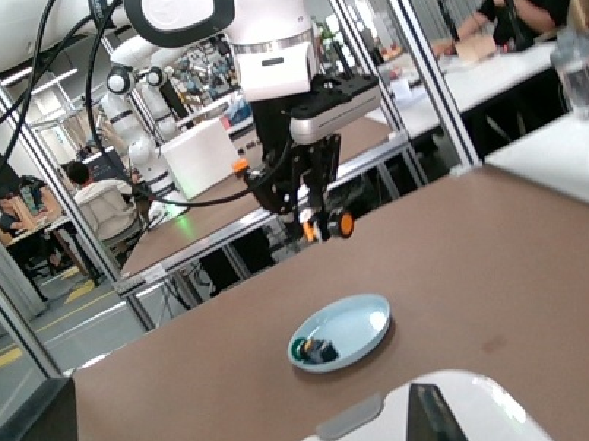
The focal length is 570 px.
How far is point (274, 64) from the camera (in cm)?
54.2
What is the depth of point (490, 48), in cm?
262.5
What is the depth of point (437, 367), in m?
0.756
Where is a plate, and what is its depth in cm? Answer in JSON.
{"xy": [354, 324], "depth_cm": 94.3}
